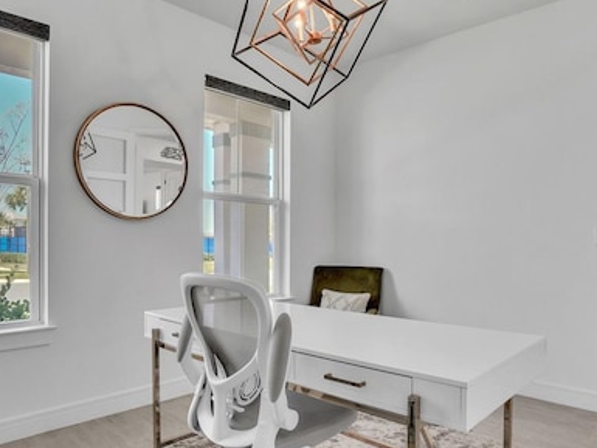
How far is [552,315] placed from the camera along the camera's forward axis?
10.2 feet

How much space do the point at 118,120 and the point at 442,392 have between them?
2.65m

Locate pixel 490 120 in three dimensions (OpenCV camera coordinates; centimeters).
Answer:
(144, -77, 346)

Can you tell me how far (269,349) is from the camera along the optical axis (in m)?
1.40

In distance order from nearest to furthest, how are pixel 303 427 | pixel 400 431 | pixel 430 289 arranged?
pixel 303 427
pixel 400 431
pixel 430 289

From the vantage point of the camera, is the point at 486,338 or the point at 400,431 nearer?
the point at 486,338

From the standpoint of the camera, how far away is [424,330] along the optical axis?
1.78 metres

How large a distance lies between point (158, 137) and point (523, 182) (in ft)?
8.45

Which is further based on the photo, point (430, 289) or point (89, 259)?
point (430, 289)

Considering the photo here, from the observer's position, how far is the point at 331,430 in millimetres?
1616

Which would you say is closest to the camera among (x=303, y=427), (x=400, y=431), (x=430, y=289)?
(x=303, y=427)

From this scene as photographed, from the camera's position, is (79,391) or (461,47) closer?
(79,391)

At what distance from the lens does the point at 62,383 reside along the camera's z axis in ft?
8.99

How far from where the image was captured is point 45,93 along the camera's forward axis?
2771 mm

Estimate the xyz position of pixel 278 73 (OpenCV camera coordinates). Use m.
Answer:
(-0.17, -1.28, 4.06)

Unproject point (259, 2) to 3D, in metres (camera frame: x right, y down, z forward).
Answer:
(-0.27, -1.54, 3.32)

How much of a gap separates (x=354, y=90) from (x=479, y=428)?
305 cm

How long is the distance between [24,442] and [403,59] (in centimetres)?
382

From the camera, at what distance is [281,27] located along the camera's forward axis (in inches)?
70.0

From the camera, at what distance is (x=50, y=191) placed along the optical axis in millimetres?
2747

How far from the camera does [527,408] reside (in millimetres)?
2985

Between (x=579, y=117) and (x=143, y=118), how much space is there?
114 inches

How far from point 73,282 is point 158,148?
40.9 inches
